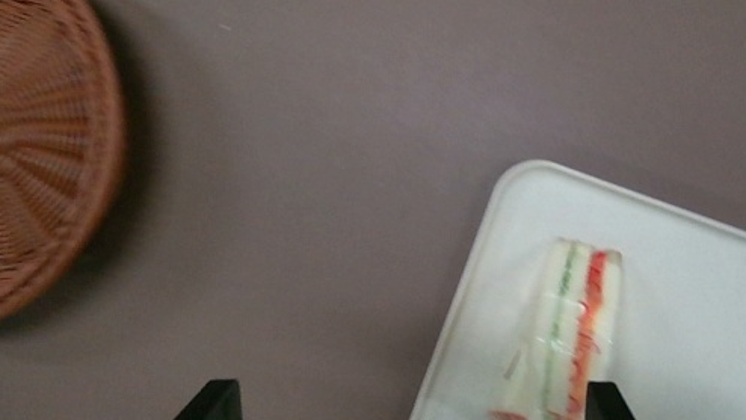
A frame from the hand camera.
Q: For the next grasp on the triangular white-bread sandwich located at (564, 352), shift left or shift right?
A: Pretty sure it's right.
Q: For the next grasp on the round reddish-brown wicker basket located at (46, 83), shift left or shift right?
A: Pretty sure it's left.
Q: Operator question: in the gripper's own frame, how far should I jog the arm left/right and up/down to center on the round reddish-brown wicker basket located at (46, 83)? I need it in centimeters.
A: The gripper should go 30.4 centimeters left and 9.4 centimeters up.
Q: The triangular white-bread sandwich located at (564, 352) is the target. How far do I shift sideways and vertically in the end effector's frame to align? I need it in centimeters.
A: To line the gripper up with the triangular white-bread sandwich located at (564, 352) in its own frame, it should move 7.8 centimeters right and 7.7 centimeters down.
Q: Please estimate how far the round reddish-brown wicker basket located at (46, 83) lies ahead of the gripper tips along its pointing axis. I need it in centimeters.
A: Around 30.3 centimeters forward.
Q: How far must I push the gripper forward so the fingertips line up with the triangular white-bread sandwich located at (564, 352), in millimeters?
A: About 196 millimeters, forward only.
